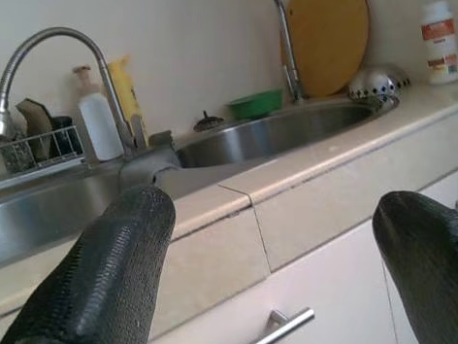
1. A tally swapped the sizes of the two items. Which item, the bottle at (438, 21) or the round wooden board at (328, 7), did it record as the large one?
the bottle
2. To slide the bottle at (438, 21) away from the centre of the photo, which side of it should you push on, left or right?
left
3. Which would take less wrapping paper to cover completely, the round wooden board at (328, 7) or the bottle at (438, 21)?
the bottle
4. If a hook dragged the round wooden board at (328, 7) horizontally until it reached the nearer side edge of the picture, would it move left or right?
right
